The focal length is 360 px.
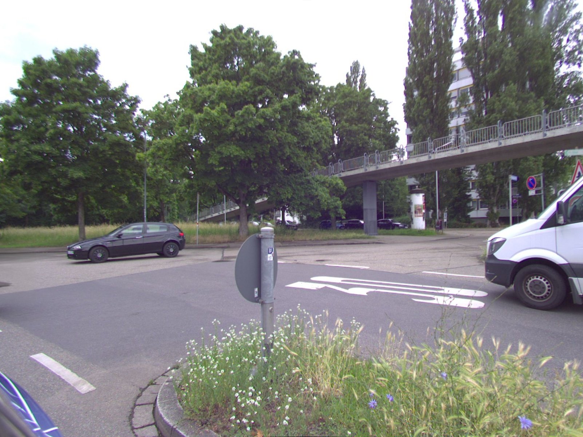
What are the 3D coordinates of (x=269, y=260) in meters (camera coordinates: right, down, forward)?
(-0.78, 1.47, 13.26)

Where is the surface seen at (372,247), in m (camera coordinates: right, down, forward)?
(4.43, 1.49, 19.47)

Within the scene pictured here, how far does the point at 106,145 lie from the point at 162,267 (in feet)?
43.3

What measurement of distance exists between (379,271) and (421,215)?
1089 inches

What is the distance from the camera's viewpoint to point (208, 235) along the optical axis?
27873mm

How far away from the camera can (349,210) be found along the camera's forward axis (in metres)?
57.3

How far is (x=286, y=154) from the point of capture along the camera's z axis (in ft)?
67.5

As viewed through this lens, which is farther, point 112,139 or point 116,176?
point 116,176

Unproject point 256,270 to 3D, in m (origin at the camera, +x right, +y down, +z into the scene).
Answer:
(-0.99, 1.44, 10.53)

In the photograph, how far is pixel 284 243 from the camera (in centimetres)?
2349

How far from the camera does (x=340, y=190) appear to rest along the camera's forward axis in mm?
27307

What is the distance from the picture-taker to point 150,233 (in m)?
14.5

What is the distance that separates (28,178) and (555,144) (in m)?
29.0

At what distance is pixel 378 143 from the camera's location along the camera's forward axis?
1325 inches

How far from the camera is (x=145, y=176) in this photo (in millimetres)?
24169

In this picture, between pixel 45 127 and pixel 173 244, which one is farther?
pixel 45 127

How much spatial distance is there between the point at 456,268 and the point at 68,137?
2169cm

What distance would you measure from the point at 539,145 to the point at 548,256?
17319mm

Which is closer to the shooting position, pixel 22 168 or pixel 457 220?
pixel 22 168

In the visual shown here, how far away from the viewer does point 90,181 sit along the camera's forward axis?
77.2ft

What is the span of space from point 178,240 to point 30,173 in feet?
49.4

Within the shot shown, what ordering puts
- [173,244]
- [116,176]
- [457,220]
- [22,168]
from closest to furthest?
[173,244]
[22,168]
[116,176]
[457,220]

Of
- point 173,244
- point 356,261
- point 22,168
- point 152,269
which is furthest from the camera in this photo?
point 22,168
